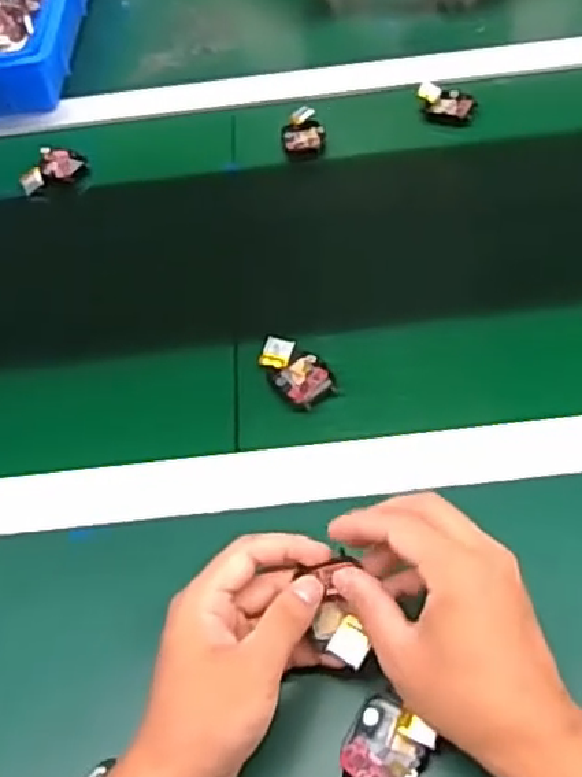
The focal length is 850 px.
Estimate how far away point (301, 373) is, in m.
0.586
